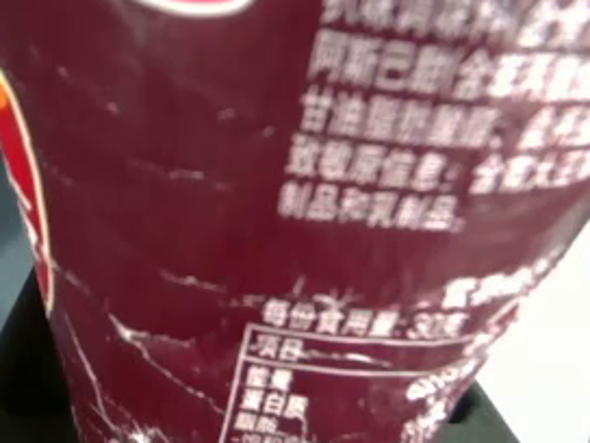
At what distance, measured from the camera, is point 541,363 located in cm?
49.2

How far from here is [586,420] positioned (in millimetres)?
475

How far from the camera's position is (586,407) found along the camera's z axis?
0.482 m

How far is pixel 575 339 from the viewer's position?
1.702 ft
